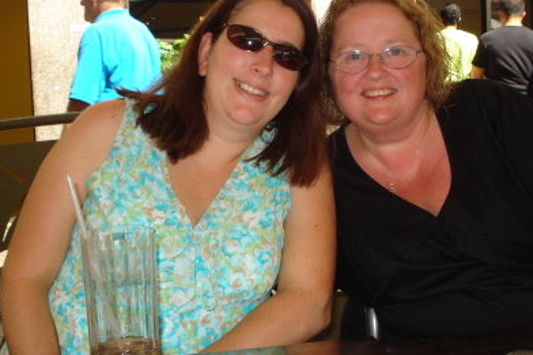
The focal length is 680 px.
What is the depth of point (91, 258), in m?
1.13
